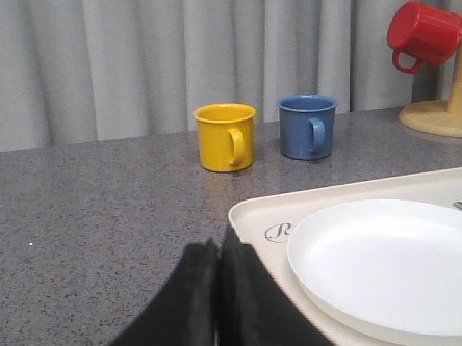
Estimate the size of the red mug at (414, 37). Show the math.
Actual size ~ 9.6 cm
Edges: (388, 30), (455, 50)
Size in the image = sqrt((455 - 388)**2 + (50 - 30)**2) = 70 px
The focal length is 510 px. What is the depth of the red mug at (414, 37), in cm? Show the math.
Distance from the camera = focal length * actual size / size in the image = 510 * 9.6 / 70 = 69.9 cm
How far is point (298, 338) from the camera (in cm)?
7.8
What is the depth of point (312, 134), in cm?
64.4
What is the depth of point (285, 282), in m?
0.409
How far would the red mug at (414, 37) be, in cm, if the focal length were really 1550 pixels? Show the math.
Distance from the camera = focal length * actual size / size in the image = 1550 * 9.6 / 70 = 212.6 cm
